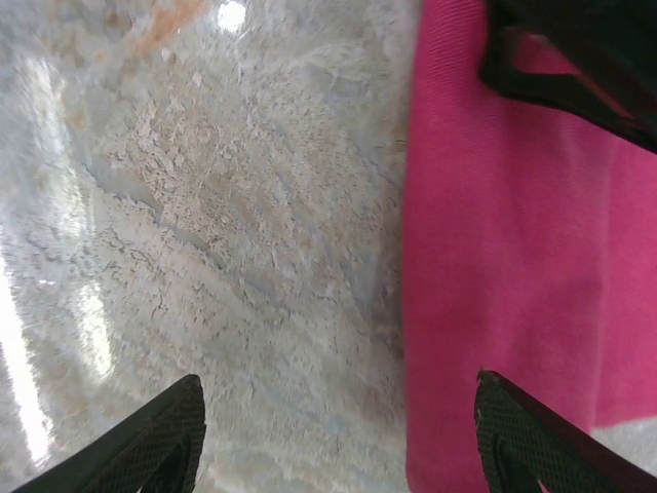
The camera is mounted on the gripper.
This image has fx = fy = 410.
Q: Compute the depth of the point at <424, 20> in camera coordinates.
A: Estimated at 5.5 in.
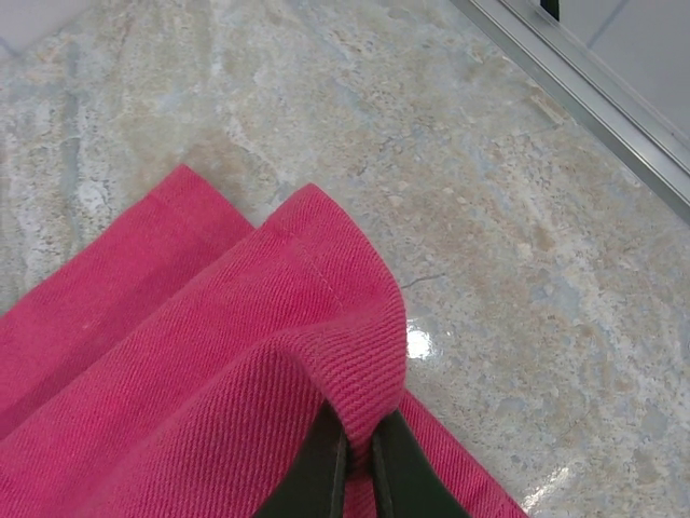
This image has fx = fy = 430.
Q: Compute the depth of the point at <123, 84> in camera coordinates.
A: Estimated at 8.0 in.
